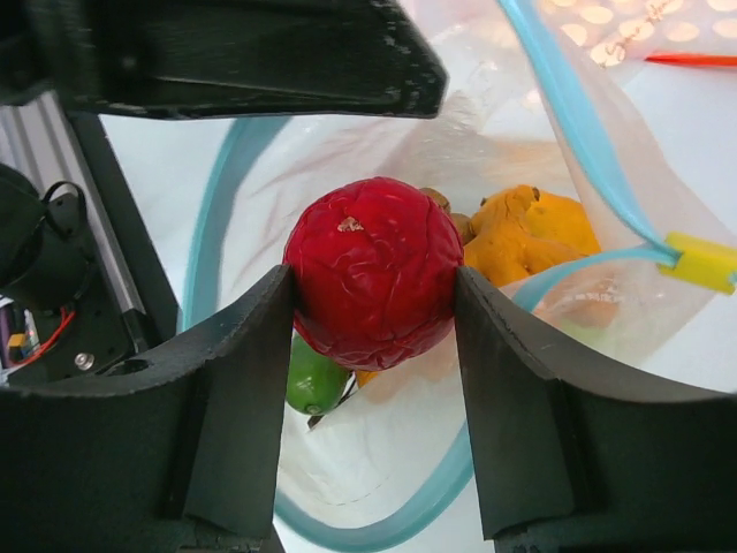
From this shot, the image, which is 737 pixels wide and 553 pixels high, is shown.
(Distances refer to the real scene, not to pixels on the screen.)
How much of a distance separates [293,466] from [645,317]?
0.893ft

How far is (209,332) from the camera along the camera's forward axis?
93mm

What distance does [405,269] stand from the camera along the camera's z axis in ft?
0.420

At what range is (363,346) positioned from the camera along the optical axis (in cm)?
13.2

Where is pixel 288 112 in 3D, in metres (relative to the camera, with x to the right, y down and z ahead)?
(-0.022, -0.042, 0.114)

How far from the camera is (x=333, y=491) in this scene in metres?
0.308

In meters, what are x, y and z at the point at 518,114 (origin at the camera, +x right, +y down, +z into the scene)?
(0.135, -0.153, 0.417)

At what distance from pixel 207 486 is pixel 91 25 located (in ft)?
0.293

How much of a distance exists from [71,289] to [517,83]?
443mm

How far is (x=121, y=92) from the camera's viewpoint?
3.84 inches

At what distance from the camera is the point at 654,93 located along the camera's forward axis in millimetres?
407

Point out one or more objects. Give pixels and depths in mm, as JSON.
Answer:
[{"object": "red fruit", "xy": [375, 271], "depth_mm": 125}]

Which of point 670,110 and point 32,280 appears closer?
point 32,280

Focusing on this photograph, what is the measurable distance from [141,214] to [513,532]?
1.460 ft

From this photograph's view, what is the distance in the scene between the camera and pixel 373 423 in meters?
0.323

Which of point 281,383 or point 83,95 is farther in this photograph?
point 281,383

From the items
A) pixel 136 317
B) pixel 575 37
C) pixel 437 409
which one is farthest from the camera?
pixel 575 37

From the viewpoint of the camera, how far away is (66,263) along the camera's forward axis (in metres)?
0.369
